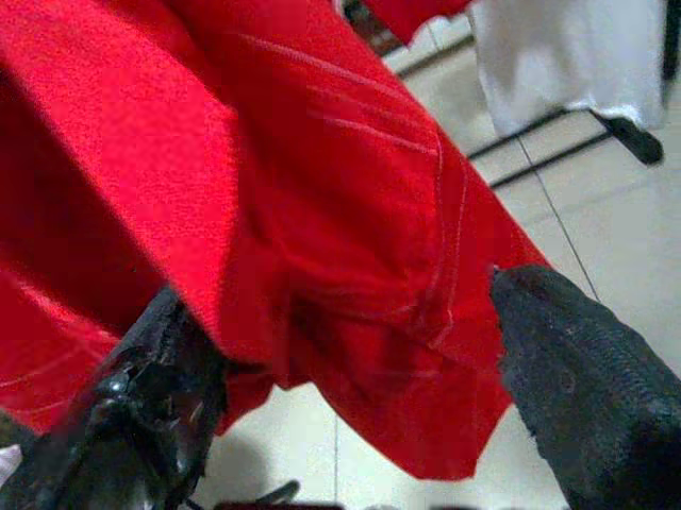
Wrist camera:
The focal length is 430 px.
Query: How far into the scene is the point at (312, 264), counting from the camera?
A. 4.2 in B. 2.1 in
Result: A
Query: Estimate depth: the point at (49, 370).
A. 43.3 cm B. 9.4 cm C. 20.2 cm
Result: B
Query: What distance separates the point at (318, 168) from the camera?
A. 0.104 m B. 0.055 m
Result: A
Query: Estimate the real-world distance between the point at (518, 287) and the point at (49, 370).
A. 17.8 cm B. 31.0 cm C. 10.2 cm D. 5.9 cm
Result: C
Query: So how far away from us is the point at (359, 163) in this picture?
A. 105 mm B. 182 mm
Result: A
